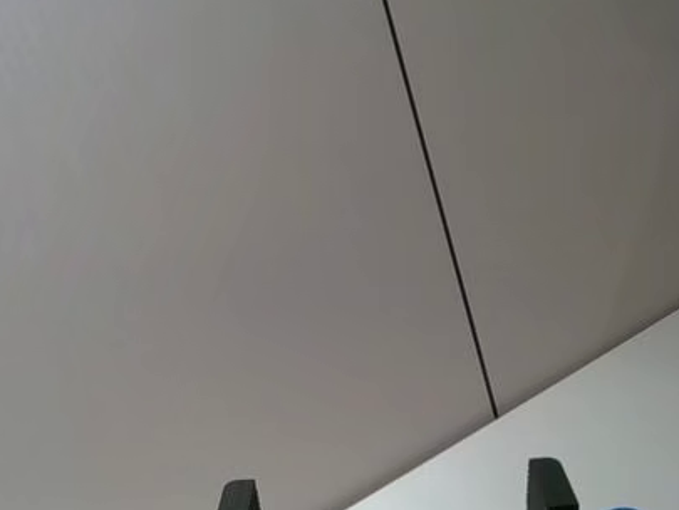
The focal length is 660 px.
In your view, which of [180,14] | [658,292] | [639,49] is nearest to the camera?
[180,14]

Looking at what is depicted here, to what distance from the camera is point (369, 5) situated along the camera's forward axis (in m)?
0.500

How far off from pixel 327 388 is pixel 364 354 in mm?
40

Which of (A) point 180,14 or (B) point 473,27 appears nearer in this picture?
(A) point 180,14

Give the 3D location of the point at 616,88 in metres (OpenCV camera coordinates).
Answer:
(0.258, -0.156, 0.605)

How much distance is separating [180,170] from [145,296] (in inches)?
3.49

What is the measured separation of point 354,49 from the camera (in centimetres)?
49.8

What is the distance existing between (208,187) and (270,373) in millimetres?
146

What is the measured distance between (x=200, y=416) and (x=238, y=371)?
0.042 m

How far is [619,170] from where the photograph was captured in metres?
0.621

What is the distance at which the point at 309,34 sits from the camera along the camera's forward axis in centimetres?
48.3

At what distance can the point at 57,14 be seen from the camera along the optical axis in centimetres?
41.5

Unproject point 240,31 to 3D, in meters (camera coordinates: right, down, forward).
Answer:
(-0.068, -0.154, 0.462)

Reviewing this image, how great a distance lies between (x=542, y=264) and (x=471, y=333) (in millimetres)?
94

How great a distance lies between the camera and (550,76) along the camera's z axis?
574 millimetres

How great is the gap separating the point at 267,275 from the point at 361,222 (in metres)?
0.085

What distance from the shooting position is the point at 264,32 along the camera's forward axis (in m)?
0.469

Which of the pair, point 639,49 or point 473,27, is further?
point 639,49

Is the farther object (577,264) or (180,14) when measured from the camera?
(577,264)

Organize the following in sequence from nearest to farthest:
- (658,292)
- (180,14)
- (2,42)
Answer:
(2,42), (180,14), (658,292)

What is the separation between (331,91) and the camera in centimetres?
49.4

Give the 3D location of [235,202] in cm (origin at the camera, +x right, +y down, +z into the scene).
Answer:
(-7.3, -3.7, 47.4)

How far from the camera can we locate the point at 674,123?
642mm
